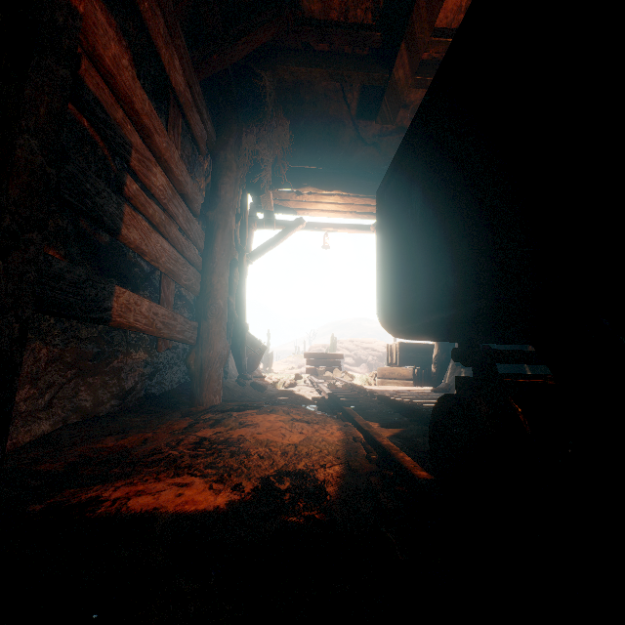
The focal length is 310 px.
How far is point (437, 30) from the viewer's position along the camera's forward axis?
3.53 m

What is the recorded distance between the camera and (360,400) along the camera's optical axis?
4.45 meters

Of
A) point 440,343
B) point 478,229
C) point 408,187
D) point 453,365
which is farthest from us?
point 440,343

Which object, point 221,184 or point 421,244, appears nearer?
point 421,244

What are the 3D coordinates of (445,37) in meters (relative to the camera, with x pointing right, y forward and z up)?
(1.50, 3.52, 3.10)

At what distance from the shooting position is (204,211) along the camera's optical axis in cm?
480

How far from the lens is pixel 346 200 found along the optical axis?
7711mm

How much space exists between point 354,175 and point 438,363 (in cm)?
461

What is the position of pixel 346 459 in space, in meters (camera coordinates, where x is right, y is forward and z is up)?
(0.19, 1.79, -0.84)

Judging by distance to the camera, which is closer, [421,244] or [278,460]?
[421,244]

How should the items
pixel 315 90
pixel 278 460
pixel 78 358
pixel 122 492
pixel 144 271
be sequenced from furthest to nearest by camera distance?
pixel 315 90 → pixel 144 271 → pixel 78 358 → pixel 278 460 → pixel 122 492

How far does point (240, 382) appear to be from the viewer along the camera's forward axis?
5.35 m

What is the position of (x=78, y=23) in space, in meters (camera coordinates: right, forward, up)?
(-0.89, 1.19, 1.10)

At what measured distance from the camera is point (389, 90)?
391 cm

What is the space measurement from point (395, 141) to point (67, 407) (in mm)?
5731

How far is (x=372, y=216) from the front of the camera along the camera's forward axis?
845 cm

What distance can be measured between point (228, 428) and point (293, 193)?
6.41m

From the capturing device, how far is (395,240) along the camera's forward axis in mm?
1352

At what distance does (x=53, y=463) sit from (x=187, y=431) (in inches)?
29.7

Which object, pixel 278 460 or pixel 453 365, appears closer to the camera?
pixel 278 460

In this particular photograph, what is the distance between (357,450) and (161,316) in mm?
1779

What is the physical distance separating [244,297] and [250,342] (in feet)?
6.97

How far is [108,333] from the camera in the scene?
2998mm
